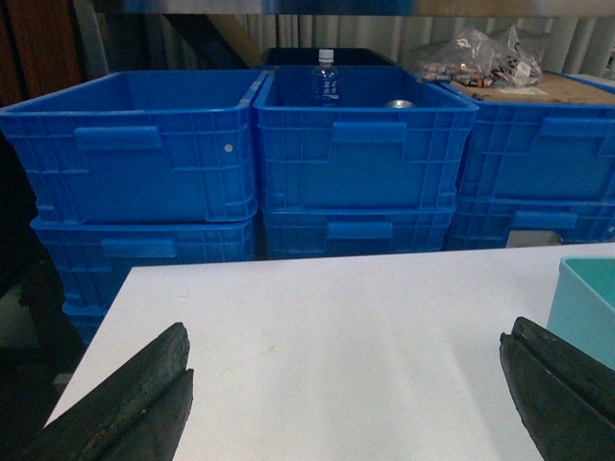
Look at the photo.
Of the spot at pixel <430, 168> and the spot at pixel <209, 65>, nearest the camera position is the spot at pixel <430, 168>.
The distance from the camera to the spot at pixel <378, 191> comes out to 59 centimetres.
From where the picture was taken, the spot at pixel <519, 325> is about 10 centimetres away.
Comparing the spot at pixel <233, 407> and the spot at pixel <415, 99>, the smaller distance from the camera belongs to the spot at pixel <233, 407>.
